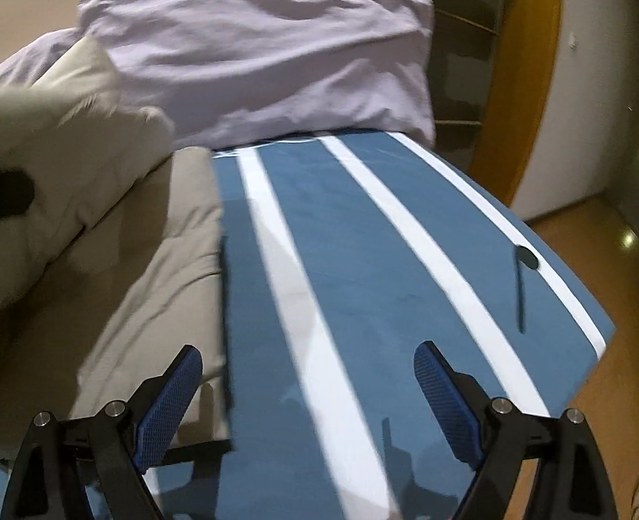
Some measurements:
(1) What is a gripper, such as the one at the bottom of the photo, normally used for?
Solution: It is normally used for grasping and holding objects.
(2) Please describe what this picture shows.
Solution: An open two-fingered gripper with blue pads is positioned above a blue surface with white stripes, with beige cushioned fabric to the left, a pale lavender cloth behind, and a brown floor to the right.
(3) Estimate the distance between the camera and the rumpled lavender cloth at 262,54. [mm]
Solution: ~346 millimetres
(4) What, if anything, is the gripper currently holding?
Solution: Nothing; it is empty.
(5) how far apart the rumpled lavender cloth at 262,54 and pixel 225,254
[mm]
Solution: ~311 millimetres
